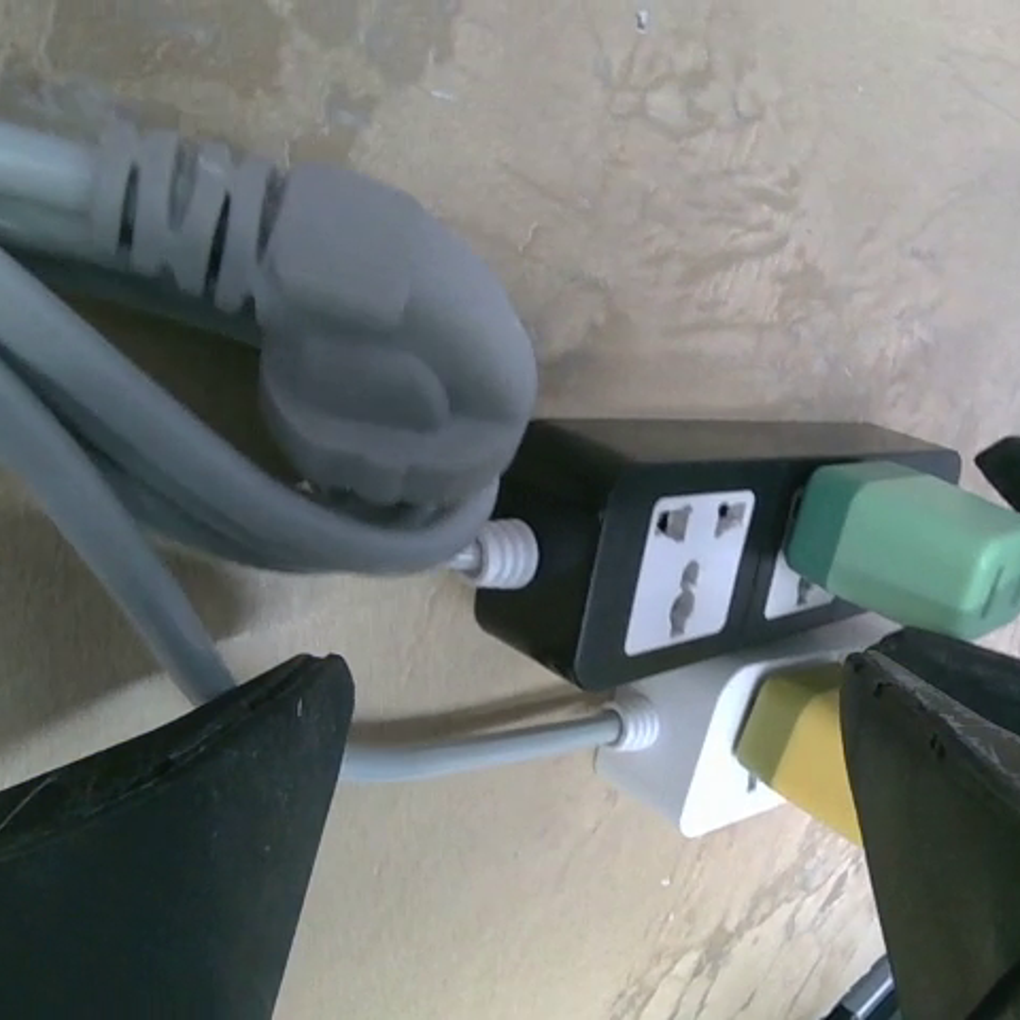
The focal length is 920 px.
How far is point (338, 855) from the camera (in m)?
0.19
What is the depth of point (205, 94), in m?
0.13
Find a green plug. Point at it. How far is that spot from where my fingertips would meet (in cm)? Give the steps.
Where the fingertips would meet: at (590, 673), depth ≈ 14.8 cm
Green plug: at (904, 542), depth ≈ 19.3 cm
Ahead = object depth - fingertip depth = 19.3 - 14.8 = 4.5 cm
Right of the fingertips ≈ 6.4 cm
Down from the fingertips ≈ -2.0 cm
Total distance = √(ahead² + right² + down²) = √(4.5² + 6.4² + (-2.0)²) = 8.1 cm
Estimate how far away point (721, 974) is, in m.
0.35
